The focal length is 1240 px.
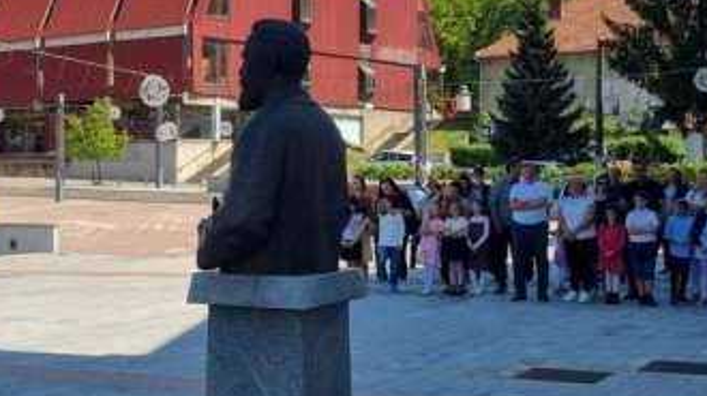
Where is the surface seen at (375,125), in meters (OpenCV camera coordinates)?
(1.27, -4.28, 72.94)

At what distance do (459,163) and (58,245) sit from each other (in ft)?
108

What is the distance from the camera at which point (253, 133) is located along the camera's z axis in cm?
494

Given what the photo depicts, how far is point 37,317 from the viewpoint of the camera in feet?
48.0

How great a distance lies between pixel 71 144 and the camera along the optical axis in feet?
193

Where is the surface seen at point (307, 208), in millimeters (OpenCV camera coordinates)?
(-188, 43, 4989)

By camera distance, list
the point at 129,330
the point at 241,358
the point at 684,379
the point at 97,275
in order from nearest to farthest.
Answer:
the point at 241,358 < the point at 684,379 < the point at 129,330 < the point at 97,275

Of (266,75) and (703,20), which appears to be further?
(703,20)

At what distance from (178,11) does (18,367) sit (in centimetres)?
5222

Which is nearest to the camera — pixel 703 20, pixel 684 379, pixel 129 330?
pixel 684 379

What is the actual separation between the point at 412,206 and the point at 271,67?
50.7 ft

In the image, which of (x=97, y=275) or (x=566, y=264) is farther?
(x=97, y=275)

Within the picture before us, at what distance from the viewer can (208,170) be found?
202 ft

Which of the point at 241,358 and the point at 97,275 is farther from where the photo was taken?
the point at 97,275

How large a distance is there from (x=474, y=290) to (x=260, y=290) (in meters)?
13.3

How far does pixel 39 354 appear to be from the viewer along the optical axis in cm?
1155

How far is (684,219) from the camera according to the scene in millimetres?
16320

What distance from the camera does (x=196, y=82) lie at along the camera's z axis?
61525 millimetres

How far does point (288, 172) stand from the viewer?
4.97 meters

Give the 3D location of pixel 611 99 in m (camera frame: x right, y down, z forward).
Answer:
(11.93, -4.62, 59.15)

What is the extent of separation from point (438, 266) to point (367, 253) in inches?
59.3

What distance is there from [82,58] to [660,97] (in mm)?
32292

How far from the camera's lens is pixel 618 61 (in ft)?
151
